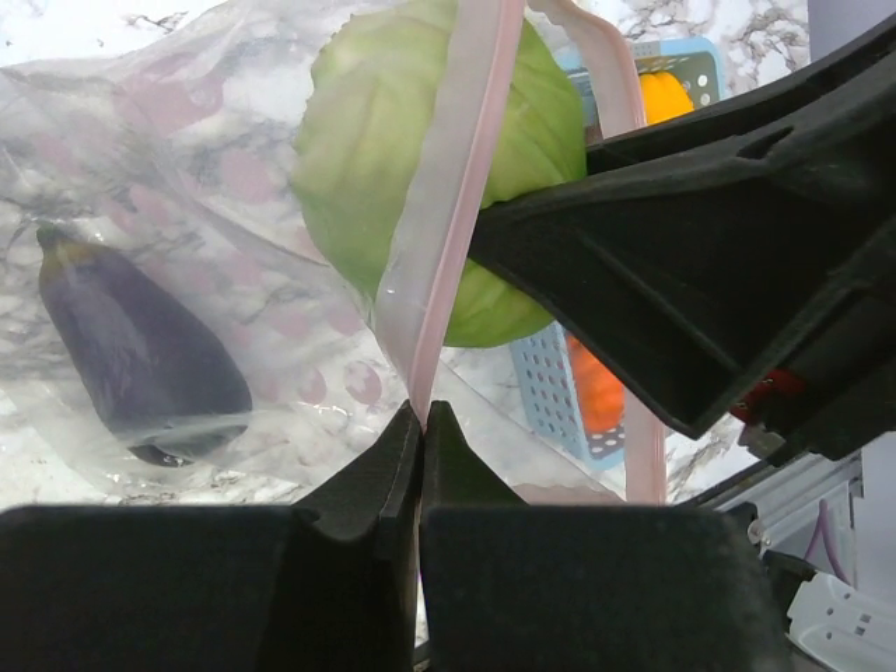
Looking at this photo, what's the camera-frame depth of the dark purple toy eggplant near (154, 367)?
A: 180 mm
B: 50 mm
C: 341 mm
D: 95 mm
C
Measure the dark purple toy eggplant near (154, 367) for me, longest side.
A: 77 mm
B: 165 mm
B
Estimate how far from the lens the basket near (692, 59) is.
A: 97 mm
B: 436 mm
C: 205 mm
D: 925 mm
B
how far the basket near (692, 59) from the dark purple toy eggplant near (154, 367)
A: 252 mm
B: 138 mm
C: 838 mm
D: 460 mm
D
